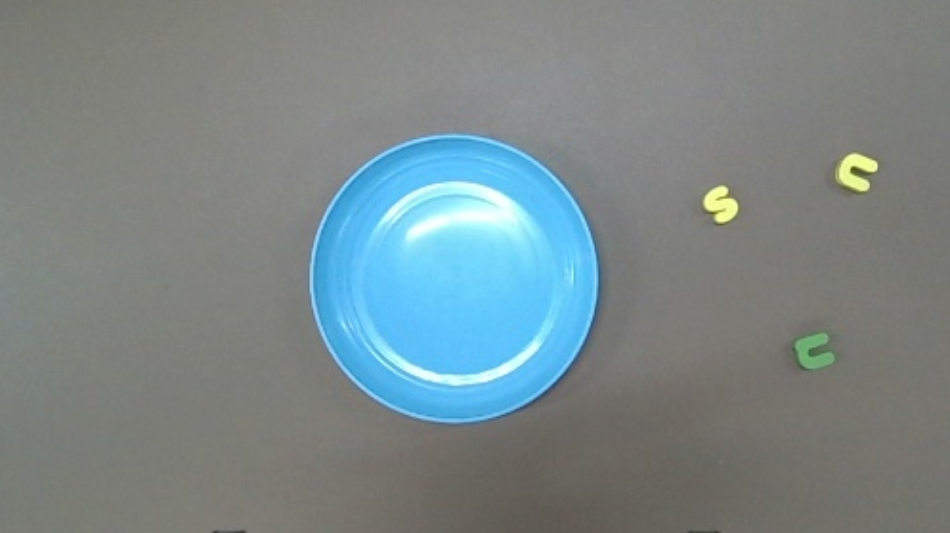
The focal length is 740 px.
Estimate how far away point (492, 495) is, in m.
0.535
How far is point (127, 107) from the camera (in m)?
0.537
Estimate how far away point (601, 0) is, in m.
0.519
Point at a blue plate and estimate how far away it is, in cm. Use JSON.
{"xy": [453, 258], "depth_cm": 52.5}
